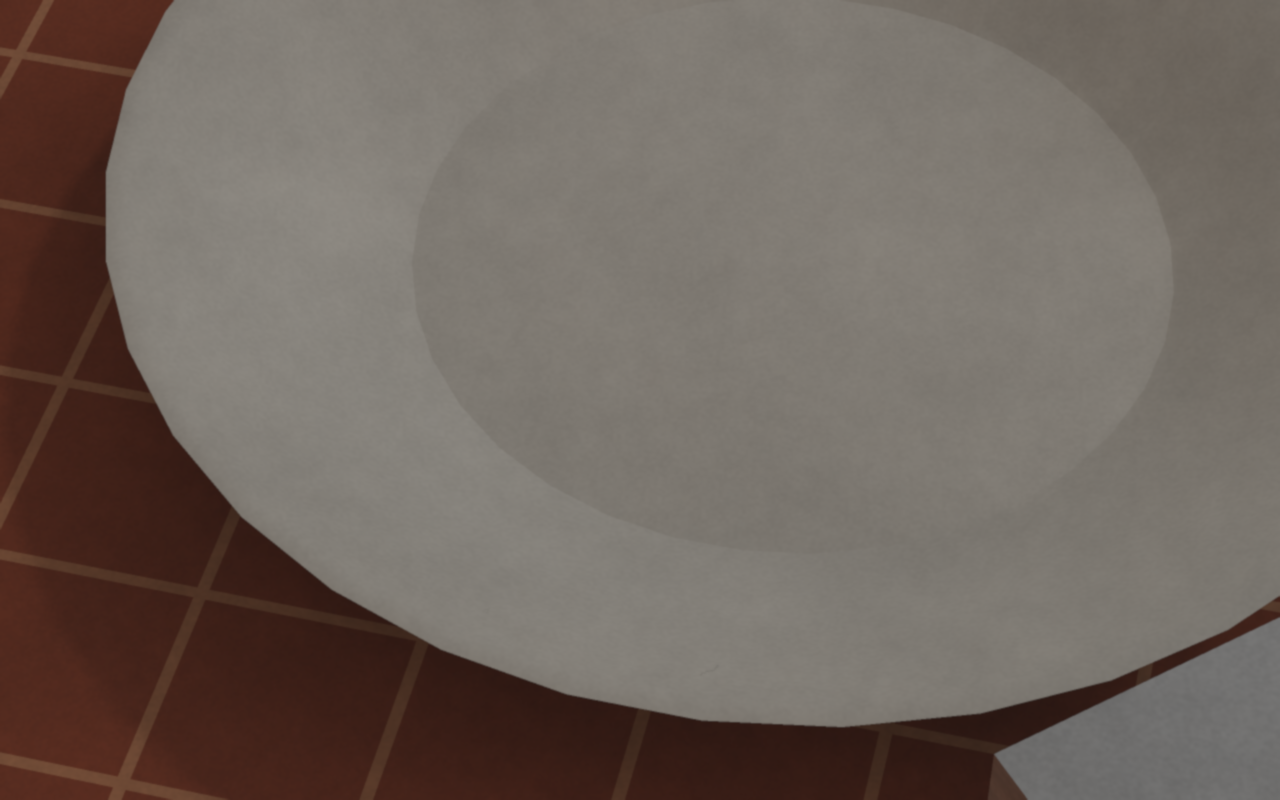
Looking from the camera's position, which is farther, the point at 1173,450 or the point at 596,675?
the point at 1173,450

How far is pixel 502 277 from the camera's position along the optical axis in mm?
463

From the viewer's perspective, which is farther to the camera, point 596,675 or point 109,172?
point 109,172

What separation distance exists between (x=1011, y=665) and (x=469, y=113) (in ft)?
0.463

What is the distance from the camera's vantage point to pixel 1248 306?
45.2cm

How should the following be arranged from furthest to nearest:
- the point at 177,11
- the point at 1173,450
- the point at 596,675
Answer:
1. the point at 177,11
2. the point at 1173,450
3. the point at 596,675

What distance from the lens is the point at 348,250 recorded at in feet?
1.515

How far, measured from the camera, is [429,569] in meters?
0.409

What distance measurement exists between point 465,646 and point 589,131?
116 mm

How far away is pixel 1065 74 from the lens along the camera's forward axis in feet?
1.607

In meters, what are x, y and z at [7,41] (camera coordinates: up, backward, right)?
(0.058, -0.503, -0.103)

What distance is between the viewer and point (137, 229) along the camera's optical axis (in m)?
0.443

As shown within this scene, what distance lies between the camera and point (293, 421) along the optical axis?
0.429 metres

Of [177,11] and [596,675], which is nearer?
[596,675]

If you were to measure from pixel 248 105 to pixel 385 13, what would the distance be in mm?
32

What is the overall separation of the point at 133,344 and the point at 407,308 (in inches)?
1.87

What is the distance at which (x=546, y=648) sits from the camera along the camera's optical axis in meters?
0.396

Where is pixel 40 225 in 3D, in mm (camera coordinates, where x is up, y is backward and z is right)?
(27, -476, -92)

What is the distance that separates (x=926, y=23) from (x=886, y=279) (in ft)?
0.186

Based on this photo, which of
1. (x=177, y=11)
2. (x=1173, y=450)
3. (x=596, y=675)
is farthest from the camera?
(x=177, y=11)

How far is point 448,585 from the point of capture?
1.333 ft

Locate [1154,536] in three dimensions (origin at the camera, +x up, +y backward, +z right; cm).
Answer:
(-1.8, -41.9, 6.9)

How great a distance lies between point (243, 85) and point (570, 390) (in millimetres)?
72
